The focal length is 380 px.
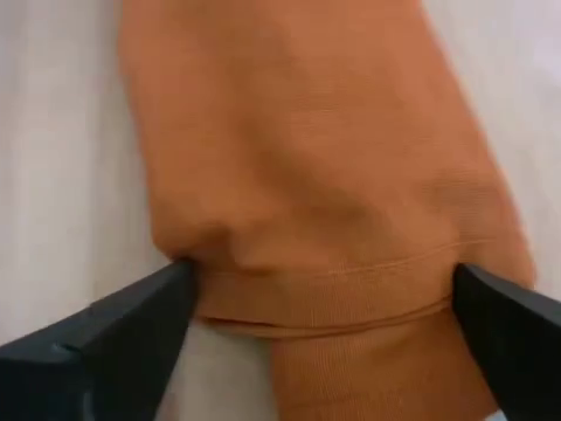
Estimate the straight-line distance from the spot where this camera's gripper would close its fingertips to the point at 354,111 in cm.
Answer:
4.8

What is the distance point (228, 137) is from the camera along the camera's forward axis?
0.366ft

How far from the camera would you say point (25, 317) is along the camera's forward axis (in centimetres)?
10.1

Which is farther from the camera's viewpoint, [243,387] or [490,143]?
[490,143]

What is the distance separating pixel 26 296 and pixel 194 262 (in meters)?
0.045

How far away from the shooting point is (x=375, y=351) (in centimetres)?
9.7

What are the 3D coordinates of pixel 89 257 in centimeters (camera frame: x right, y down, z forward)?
(-5.3, 1.3, 10.6)

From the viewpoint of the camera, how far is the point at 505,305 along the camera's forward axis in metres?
0.083

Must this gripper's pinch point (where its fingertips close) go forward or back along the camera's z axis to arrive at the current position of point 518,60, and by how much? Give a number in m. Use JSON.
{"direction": "forward", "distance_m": 0.026}

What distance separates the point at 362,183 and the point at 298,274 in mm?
30

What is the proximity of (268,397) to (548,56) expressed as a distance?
0.152m

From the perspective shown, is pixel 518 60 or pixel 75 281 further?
pixel 518 60

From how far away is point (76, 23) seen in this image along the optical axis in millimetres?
126

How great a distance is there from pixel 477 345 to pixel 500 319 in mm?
13

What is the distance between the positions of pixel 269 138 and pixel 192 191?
0.085 feet

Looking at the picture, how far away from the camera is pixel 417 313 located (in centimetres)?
10.0

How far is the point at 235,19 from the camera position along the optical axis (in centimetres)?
11.9

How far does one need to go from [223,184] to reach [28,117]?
0.212 feet

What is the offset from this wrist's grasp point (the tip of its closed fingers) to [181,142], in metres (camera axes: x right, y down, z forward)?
(-0.043, -0.039, 0.003)

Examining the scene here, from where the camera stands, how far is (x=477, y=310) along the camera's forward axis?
0.305ft

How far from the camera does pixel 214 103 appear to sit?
115 millimetres

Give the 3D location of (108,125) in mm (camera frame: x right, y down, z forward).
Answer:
(-52, -26, 117)

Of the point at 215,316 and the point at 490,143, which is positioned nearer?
the point at 215,316

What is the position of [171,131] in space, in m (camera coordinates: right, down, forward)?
(-0.032, -0.023, 0.112)

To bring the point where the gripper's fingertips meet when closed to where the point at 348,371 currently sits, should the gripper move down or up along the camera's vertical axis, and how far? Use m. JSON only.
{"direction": "down", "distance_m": 0.022}
